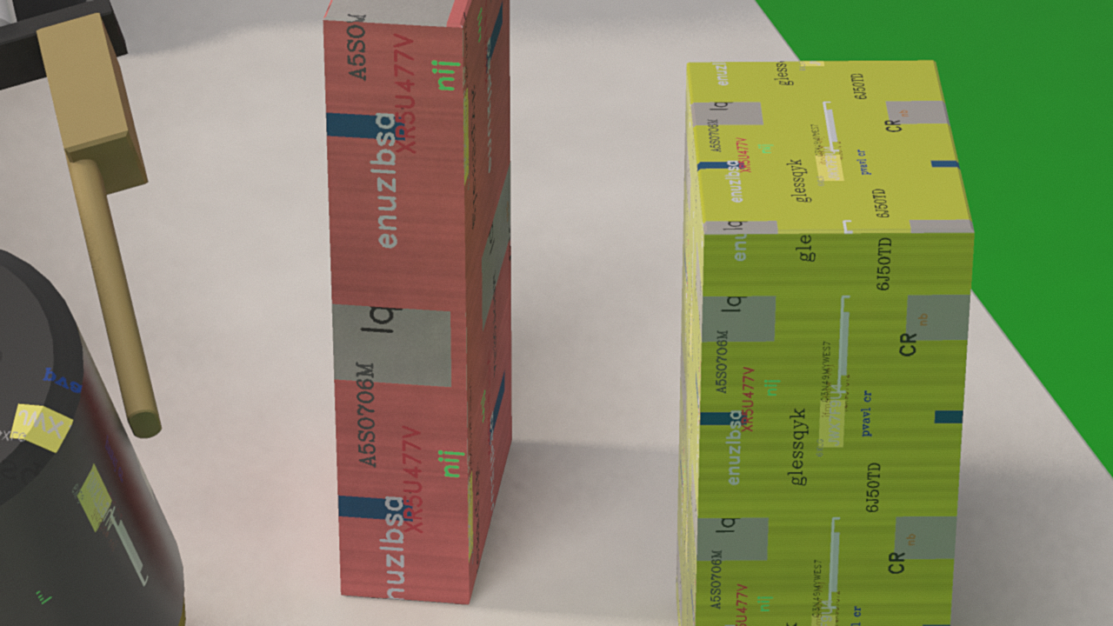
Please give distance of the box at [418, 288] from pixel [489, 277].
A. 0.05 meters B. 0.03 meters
A
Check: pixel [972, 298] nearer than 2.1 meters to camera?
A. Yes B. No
A
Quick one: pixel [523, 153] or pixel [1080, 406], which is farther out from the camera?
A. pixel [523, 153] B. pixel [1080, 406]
B
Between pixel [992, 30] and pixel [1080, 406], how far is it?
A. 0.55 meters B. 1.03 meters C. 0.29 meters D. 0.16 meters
A
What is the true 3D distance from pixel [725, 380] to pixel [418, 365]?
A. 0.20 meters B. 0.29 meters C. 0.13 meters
C
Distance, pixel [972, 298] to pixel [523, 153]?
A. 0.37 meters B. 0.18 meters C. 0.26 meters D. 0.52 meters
B
